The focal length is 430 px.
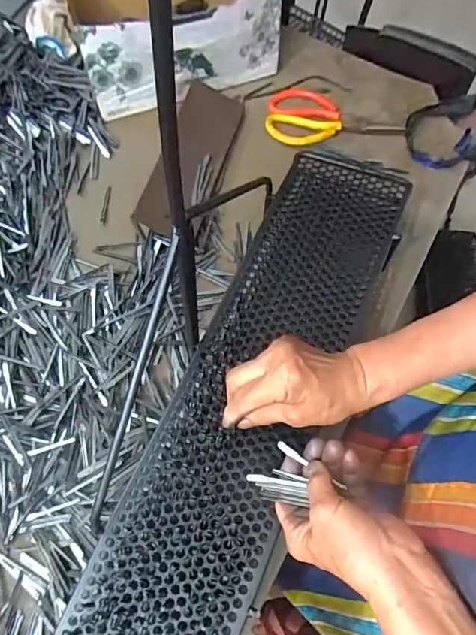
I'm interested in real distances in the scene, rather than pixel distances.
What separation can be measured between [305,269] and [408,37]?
0.43 meters

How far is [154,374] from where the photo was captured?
1.653 feet

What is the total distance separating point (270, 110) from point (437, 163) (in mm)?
248

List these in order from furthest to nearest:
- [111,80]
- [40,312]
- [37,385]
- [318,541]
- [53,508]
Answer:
[111,80], [40,312], [37,385], [53,508], [318,541]

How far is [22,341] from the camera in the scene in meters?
0.52

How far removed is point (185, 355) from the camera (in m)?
0.52

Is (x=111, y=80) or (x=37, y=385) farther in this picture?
(x=111, y=80)

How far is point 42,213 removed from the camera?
2.062 feet

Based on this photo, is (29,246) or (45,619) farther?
(29,246)

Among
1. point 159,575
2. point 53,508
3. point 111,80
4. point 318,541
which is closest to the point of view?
point 318,541

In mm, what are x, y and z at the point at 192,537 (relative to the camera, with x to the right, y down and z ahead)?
(-40, 197, 348)

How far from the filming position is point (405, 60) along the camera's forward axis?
2.495ft

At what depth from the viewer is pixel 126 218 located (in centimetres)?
63.6

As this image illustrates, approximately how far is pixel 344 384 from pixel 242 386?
0.08 m

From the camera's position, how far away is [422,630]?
239 millimetres

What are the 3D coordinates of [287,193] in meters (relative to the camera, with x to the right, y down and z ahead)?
(0.055, -0.133, 0.567)

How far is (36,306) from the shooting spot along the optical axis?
1.790 feet

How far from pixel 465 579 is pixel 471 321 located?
190 millimetres

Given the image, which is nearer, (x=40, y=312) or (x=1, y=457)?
(x=1, y=457)

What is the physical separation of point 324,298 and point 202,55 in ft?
1.39

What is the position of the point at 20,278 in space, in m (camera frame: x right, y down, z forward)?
(-0.280, -0.041, 0.564)

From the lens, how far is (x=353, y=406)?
0.35 m

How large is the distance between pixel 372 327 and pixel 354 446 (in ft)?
0.50
